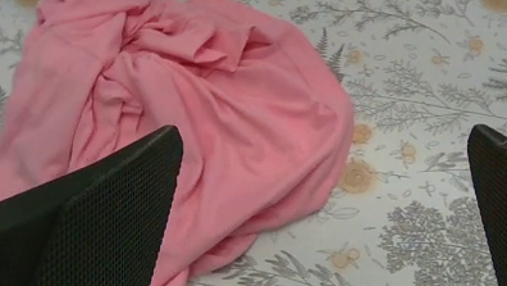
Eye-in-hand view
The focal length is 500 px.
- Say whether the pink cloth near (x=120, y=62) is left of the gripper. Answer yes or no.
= yes
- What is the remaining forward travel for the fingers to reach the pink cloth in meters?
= 0.200
